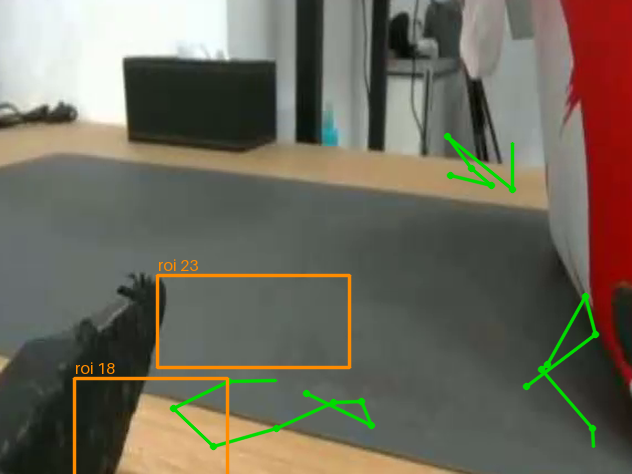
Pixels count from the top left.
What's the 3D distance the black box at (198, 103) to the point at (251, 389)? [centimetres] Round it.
60
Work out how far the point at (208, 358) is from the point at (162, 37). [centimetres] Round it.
76
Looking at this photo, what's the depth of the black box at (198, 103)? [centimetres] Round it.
83
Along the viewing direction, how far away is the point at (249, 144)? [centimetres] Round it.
84
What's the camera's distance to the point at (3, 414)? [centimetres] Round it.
8
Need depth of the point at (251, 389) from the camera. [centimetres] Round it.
28
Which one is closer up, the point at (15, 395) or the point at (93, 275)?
point at (15, 395)
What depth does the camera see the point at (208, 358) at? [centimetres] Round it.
31
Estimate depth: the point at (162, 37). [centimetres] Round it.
98
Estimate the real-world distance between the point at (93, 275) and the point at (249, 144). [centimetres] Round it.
45
